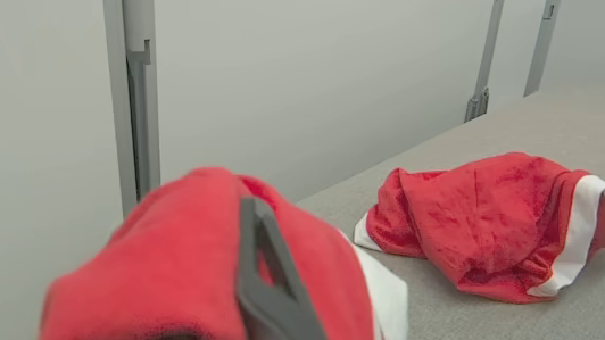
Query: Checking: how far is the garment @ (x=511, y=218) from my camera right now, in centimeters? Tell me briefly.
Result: From the lens, the garment @ (x=511, y=218) is about 45.1 cm away.
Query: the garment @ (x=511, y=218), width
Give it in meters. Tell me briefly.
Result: The estimated width of the garment @ (x=511, y=218) is 0.127 m.
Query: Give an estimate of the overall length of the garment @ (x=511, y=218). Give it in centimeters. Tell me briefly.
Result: Judging from the image, the garment @ (x=511, y=218) is about 18.5 cm long.
